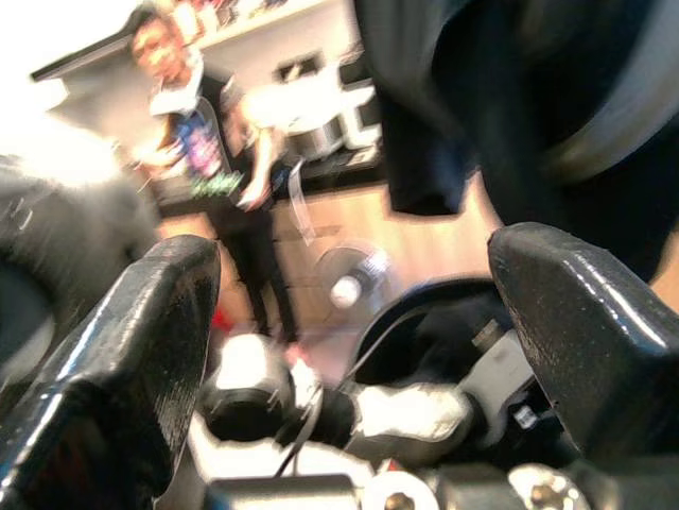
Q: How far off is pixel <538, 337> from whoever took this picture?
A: about 8.6cm
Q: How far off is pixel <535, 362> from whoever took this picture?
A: about 9.1cm
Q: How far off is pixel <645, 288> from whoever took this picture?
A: about 6.5cm
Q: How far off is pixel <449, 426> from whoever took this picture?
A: about 35.2cm
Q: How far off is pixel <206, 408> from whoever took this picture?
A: about 30.1cm
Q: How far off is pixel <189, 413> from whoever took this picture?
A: about 8.1cm
